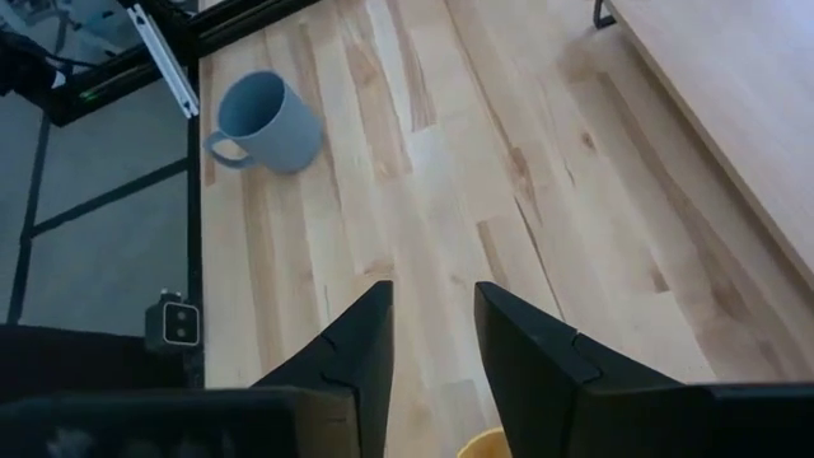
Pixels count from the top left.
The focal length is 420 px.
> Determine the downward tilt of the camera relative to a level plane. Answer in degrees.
63
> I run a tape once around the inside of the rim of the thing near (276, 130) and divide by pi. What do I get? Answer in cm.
8
